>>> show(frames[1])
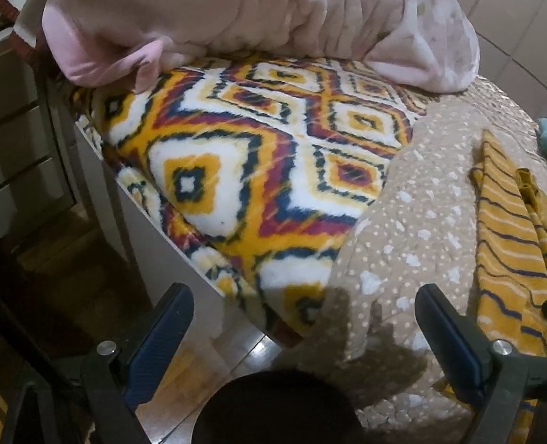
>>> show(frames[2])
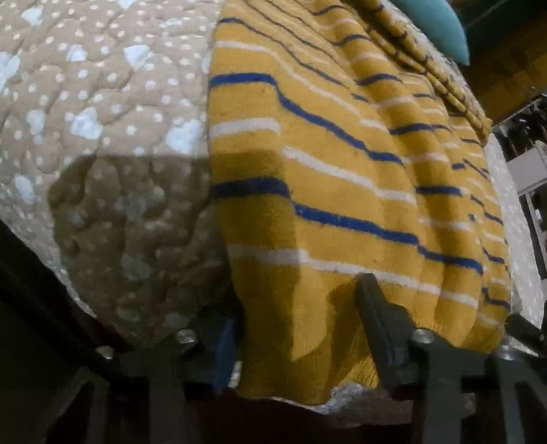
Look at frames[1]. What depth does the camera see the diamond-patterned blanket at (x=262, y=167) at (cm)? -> 20.3
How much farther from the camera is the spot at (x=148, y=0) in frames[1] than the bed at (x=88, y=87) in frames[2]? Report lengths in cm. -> 10.4
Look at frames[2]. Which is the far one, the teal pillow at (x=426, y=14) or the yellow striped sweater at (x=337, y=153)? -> teal pillow
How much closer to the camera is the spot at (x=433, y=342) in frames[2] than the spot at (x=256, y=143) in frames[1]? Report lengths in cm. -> 14.4
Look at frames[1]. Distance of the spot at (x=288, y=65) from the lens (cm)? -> 36.8
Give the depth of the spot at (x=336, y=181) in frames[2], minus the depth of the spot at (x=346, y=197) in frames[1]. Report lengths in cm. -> -9.6
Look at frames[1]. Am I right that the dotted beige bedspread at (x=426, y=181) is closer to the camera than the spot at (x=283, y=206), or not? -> nope
